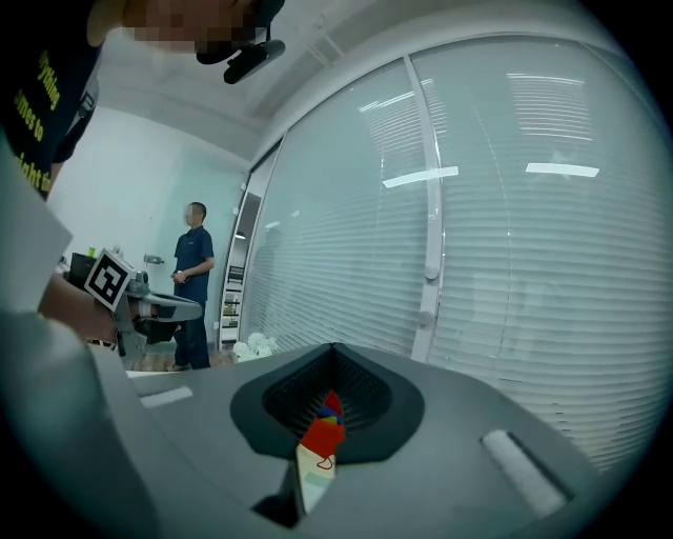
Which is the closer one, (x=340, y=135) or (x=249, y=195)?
(x=340, y=135)

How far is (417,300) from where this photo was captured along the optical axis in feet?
1.093

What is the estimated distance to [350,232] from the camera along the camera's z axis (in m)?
0.501

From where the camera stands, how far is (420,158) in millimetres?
373

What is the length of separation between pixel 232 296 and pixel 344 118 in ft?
7.786

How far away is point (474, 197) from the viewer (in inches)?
10.63

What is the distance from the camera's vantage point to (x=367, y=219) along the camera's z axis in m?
0.466

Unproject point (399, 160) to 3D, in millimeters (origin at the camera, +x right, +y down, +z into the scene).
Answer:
(198, -328, 419)

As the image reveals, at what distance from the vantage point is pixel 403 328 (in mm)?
343

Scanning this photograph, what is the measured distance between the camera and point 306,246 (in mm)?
636

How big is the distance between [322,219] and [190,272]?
3.864 ft

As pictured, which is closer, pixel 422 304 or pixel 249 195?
pixel 422 304

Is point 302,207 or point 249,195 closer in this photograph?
point 302,207

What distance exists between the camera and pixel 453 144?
303mm

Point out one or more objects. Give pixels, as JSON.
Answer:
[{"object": "bucket", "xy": [324, 416]}]

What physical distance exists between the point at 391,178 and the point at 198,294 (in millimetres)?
1509

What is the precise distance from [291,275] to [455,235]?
597mm

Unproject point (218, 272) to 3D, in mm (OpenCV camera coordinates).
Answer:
(-1372, 68, 1618)
